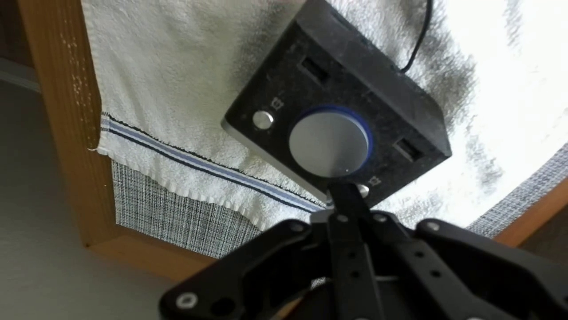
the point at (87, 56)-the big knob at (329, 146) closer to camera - the big knob at (329, 146)
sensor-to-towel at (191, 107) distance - 24.2 centimeters
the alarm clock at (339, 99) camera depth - 14.7 centimeters
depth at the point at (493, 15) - 16.7 centimeters
